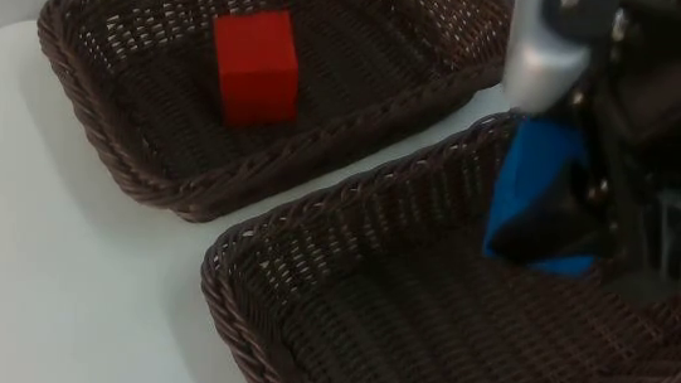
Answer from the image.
how wide would u say the red cube is
No need to be exact. 5 cm
